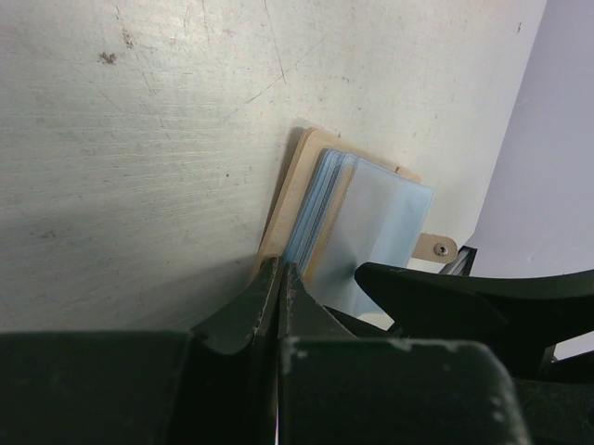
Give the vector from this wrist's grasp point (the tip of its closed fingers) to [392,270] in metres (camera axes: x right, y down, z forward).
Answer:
(0.055, 0.005, 0.038)

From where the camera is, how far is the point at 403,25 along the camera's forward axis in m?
0.187

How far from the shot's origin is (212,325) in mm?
81

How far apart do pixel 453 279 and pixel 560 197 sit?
60.0cm

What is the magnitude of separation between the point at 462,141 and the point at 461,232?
231mm

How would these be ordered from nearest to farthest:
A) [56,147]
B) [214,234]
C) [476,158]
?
[56,147] → [214,234] → [476,158]

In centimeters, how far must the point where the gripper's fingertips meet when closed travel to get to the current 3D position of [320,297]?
4.4

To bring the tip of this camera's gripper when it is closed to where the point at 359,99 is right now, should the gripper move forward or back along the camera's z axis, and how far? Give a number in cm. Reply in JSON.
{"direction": "forward", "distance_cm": 2.3}

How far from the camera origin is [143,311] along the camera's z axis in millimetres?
106

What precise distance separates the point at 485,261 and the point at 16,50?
788 mm

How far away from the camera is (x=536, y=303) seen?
14.6cm

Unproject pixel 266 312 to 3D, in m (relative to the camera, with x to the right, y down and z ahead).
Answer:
(-0.007, 0.022, 0.091)

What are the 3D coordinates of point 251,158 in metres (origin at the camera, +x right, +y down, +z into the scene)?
(-0.015, -0.023, 0.124)

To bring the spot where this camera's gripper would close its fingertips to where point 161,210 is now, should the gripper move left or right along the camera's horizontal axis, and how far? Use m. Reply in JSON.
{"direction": "left", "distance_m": 0.032}

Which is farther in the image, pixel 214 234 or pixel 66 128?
pixel 214 234

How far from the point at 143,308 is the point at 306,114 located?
9.1cm

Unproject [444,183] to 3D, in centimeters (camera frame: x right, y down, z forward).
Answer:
(15.0, -4.4, 36.5)

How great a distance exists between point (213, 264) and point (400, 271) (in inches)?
3.99

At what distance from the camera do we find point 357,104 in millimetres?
173

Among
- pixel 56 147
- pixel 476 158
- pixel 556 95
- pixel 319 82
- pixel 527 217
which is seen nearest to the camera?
pixel 56 147

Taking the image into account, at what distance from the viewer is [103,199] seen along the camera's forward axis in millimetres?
87

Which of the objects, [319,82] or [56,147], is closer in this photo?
[56,147]

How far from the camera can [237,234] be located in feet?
0.428

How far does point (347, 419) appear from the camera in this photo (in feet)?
0.098

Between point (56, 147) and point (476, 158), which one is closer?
point (56, 147)

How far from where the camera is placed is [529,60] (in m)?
0.610

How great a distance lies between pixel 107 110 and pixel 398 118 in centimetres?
17.8
